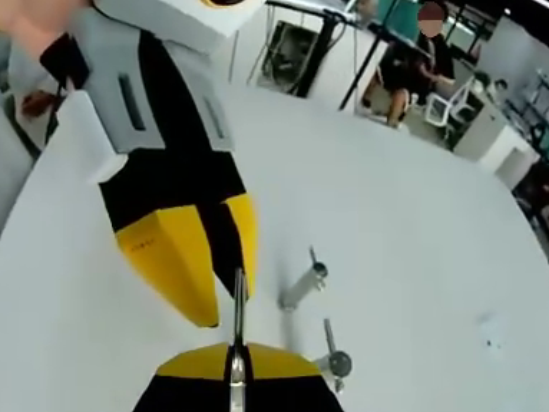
- I'd like the distance from the camera to the point at (339, 83). Reply in plain English.
- From where the picture was taken, the point at (339, 83) is about 1998 mm away.
- I'd like the distance from the camera to the point at (284, 339). Reply in plain English.
- From where the picture was taken, the point at (284, 339) is about 238 mm away.
- I'd like the distance from the camera to the point at (36, 193). Reply in plain English.
- From where the picture was taken, the point at (36, 193) is about 229 mm away.
- I'd like the distance from the camera to the point at (400, 266). Reply in plain English.
- From where the picture was taken, the point at (400, 266) is about 352 mm away.
- I'd like the distance from the camera to the point at (136, 338). Reply in plain English.
- From where the picture was taken, the point at (136, 338) is about 192 mm away.
